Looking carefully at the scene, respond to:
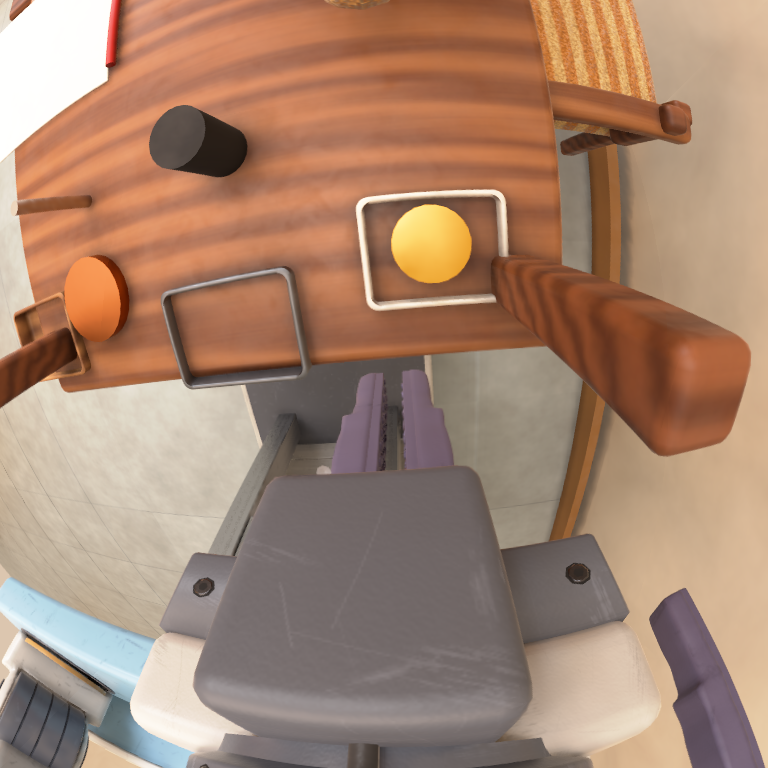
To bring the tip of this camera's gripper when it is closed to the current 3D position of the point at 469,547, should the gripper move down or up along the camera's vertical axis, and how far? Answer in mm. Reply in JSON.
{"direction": "down", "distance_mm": 16}

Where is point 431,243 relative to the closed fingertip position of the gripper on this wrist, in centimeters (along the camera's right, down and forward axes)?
(3.7, -12.6, 13.5)

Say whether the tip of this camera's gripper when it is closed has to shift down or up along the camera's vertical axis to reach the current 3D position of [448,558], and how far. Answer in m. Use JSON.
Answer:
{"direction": "down", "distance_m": 0.017}

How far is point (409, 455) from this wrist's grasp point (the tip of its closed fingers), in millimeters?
65

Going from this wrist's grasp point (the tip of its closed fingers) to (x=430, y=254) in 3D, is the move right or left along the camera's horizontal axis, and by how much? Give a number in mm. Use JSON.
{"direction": "right", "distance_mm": 37}

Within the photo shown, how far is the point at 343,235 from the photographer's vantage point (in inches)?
12.92

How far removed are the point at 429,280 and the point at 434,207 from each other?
6.7cm

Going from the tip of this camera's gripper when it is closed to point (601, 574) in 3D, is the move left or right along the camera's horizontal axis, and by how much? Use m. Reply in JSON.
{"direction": "right", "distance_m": 0.032}

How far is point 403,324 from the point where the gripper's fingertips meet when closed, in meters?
0.207

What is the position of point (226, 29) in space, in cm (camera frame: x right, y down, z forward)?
(-16.6, -37.4, 22.4)

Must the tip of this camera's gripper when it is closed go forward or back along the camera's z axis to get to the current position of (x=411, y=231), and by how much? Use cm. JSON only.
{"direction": "forward", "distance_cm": 13.1}

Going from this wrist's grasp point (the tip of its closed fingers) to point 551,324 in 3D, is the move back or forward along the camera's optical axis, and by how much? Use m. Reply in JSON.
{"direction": "forward", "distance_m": 0.037}

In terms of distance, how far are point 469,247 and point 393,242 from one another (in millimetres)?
68

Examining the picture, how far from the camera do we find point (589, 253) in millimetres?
1016

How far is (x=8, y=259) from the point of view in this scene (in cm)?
101.0

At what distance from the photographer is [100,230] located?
12.50 inches

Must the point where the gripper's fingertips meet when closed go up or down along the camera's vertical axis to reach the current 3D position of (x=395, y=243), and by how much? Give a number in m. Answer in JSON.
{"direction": "up", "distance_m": 0.126}

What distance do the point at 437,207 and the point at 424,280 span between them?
68mm

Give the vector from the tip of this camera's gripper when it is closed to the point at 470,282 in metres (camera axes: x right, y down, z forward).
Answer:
(0.081, -0.103, 0.176)

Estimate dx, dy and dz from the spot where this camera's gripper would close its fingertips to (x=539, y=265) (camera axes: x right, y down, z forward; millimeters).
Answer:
(115, -94, 84)
